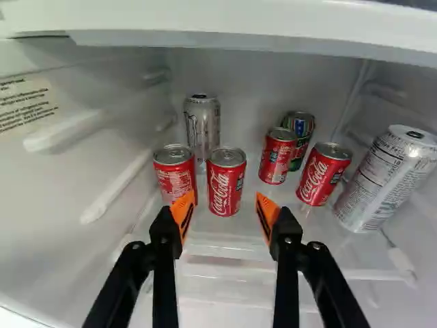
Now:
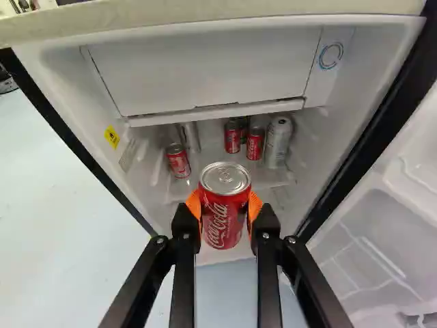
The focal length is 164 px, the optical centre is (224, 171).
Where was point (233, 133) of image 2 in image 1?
[282, 147]
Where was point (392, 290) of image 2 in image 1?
out of view
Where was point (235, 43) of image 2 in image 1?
out of view
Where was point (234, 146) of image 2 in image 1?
[277, 172]
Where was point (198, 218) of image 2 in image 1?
moved
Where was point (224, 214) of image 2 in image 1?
moved
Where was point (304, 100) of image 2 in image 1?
out of view
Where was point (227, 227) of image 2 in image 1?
moved
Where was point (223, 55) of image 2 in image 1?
out of view
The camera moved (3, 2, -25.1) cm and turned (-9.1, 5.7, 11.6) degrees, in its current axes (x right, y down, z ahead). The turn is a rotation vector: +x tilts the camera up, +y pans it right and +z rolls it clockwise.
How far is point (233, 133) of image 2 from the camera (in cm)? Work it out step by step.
In image 1: (282, 147)
Lens distortion: small
With the camera's turn undone = (282, 147) rotated by (9.1, -5.7, -11.6) degrees = (258, 111)
Disparity in x = 258 - 233 = 25 px
Pixels from centre = 258 - 224 = 34 px
Depth = (focal length * move right - pixels from centre * move ahead) / disparity = (164 * 3 - 34 * (-25.1)) / 25 = (492 - (-853.4)) / 25 = 1345.4 / 25 = 53.8 cm
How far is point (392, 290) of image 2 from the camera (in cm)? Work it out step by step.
In image 1: out of view, so can't triangulate
Depth ~ 23.4 cm
